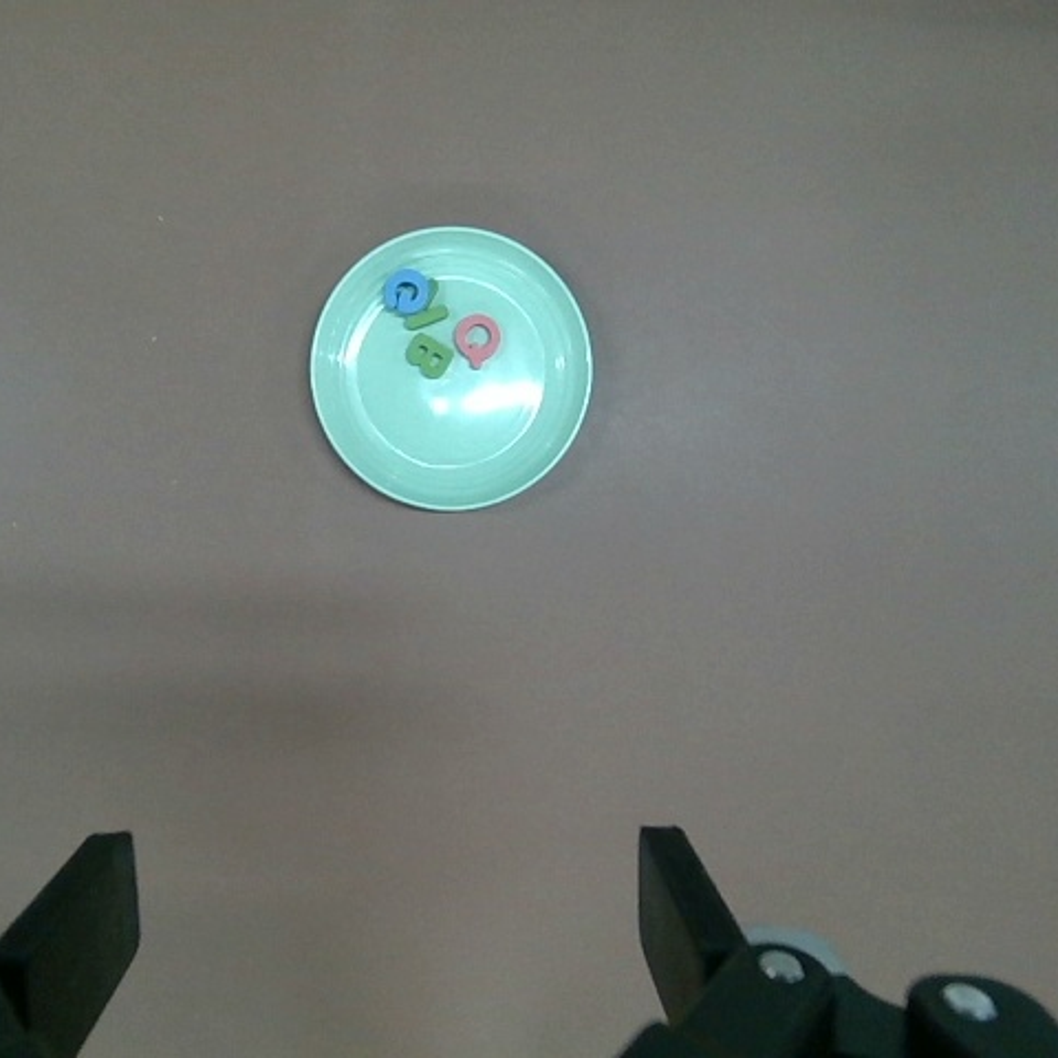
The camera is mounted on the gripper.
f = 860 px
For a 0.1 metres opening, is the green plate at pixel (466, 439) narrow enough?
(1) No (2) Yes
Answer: (1) No
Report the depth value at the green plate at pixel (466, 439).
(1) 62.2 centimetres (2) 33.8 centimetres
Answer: (1) 62.2 centimetres
